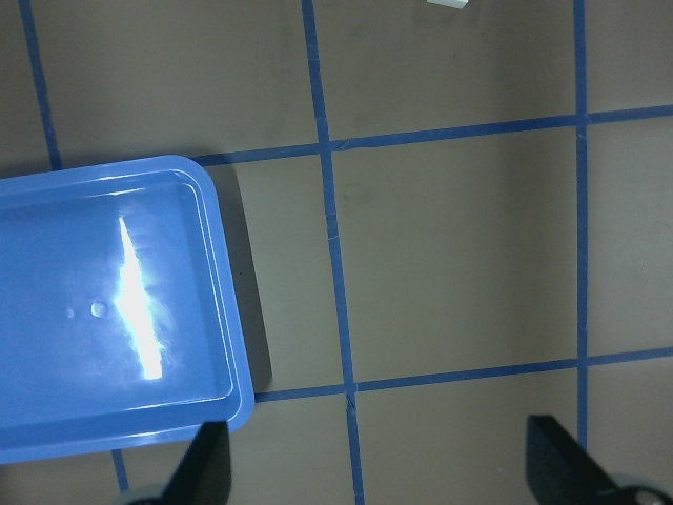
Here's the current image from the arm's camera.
The 3D distance between the surface at (128,98) and the surface at (389,53) comes to 23.5 cm.
The surface at (389,53) appears at a camera distance of 43.3 cm.
The estimated distance from the surface at (19,153) to the surface at (285,93) is 24.8 cm.
